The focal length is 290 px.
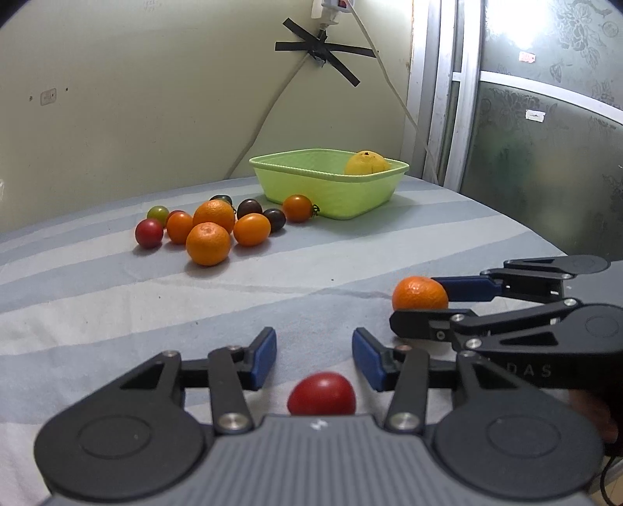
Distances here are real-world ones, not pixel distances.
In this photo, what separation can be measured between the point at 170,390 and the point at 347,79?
61.8 centimetres

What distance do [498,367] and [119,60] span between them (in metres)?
0.570

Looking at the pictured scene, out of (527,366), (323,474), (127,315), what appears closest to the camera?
(323,474)

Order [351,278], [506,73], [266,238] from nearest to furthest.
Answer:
[351,278]
[266,238]
[506,73]

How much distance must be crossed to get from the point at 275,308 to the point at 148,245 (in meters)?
0.152

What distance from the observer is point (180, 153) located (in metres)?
0.438

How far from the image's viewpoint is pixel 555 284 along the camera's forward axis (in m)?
0.132

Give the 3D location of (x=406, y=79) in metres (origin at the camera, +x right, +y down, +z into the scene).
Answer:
(0.211, -0.451, 0.567)

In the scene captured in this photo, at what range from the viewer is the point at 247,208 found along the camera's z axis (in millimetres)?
282

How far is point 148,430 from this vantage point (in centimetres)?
4.9

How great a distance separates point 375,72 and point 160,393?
67.3 cm

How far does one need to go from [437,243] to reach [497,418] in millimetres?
256

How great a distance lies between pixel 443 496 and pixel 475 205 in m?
0.471

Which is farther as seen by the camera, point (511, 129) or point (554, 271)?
point (511, 129)

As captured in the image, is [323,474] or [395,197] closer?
[323,474]

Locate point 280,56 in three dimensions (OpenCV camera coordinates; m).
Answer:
(-0.069, -0.385, 0.425)

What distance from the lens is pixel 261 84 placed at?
1.447 ft

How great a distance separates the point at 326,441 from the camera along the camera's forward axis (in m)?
0.053

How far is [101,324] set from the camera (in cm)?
15.9

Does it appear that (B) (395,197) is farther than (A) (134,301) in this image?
Yes

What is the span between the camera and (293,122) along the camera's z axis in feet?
1.673

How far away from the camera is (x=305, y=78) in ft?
1.545

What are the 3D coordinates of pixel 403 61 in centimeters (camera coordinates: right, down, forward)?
(20.2, -48.5, 53.7)
